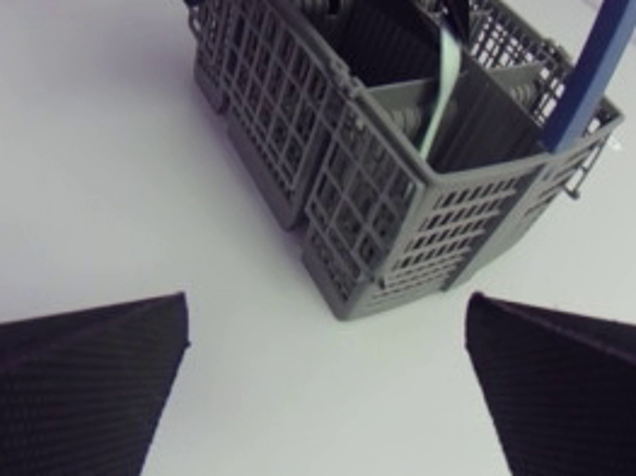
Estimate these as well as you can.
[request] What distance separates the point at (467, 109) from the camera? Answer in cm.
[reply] 25.7 cm
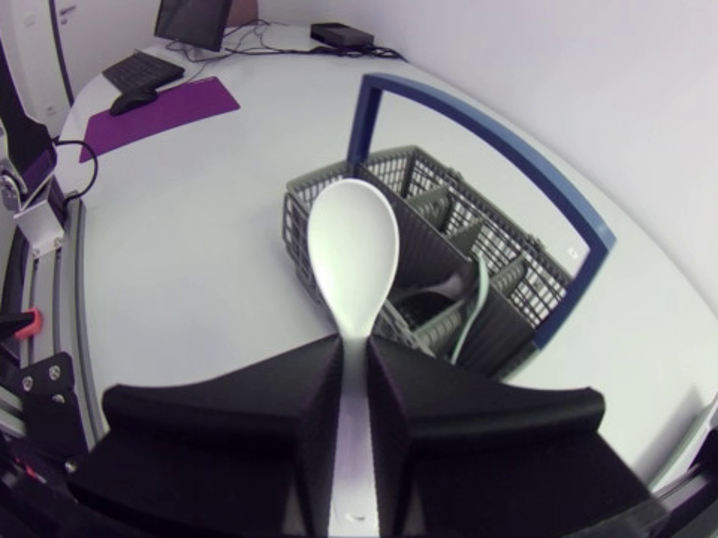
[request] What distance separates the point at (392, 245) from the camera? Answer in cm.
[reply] 10.0 cm
